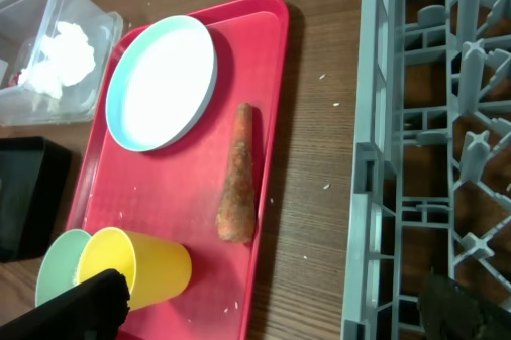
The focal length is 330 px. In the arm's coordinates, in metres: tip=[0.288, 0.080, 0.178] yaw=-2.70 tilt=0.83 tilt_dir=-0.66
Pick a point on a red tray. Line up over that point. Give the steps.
Red tray: pixel (147, 193)
Where the gripper would land: (346, 277)
Gap right in the image ≈ -0.264 m
Gap up in the image ≈ 0.087 m
Image right, in the arm's axes = (cos(yaw), sin(yaw)) = (cos(-2.70), sin(-2.70)) = (-0.904, -0.427)
Image up, in the arm's axes = (-sin(yaw), cos(yaw)) = (0.427, -0.904)
Move = gap right × image right + gap up × image up = -0.264 × (-0.904, -0.427) + 0.087 × (0.427, -0.904) = (0.276, 0.034) m
Goal = tip + move = (0.288, 0.080) + (0.276, 0.034) = (0.564, 0.114) m
Length of the move = √(0.276² + 0.034²) = 0.278 m
Lined up to begin with (within 0.02 m)? 0.278 ≥ 0.02, so no
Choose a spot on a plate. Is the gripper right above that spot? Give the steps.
Plate: pixel (164, 80)
Where the gripper would land: (346, 277)
Gap right in the image ≈ -0.254 m
Gap up in the image ≈ 0.239 m
Image right, in the arm's axes = (cos(yaw), sin(yaw)) = (cos(-2.70), sin(-2.70)) = (-0.904, -0.427)
Image up, in the arm's axes = (-sin(yaw), cos(yaw)) = (0.427, -0.904)
Move = gap right × image right + gap up × image up = -0.254 × (-0.904, -0.427) + 0.239 × (0.427, -0.904) = (0.332, -0.108) m
Goal = tip + move = (0.288, 0.080) + (0.332, -0.108) = (0.620, -0.028) m
Length of the move = √(0.332² + (-0.108)²) = 0.349 m
Lined up (within 0.02 m)? 0.349 ≥ 0.02, so no
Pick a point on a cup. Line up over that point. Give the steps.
Cup: pixel (151, 259)
Where the gripper would land: (346, 277)
Gap right in the image ≈ -0.180 m
Gap up in the image ≈ 0.009 m
Image right, in the arm's axes = (cos(yaw), sin(yaw)) = (cos(-2.70), sin(-2.70)) = (-0.904, -0.427)
Image up, in the arm's axes = (-sin(yaw), cos(yaw)) = (0.427, -0.904)
Move = gap right × image right + gap up × image up = -0.180 × (-0.904, -0.427) + 0.009 × (0.427, -0.904) = (0.167, 0.069) m
Goal = tip + move = (0.288, 0.080) + (0.167, 0.069) = (0.455, 0.149) m
Length of the move = √(0.167² + 0.069²) = 0.181 m
Lined up to begin with (within 0.02 m)? 0.181 ≥ 0.02, so no
